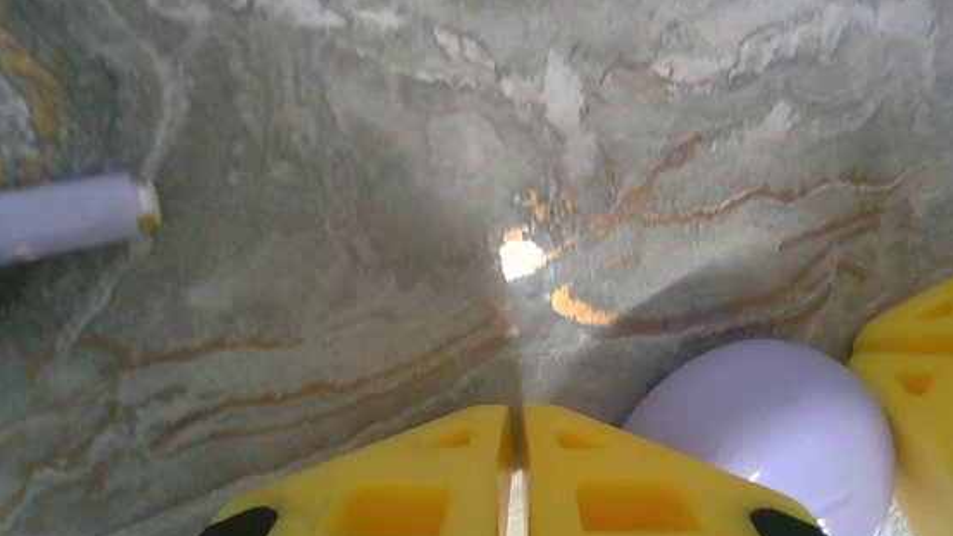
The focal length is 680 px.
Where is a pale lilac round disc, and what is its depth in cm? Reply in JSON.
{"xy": [776, 414], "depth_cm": 9.0}
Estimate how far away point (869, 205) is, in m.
0.111
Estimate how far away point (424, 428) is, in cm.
8.1
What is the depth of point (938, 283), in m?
0.125
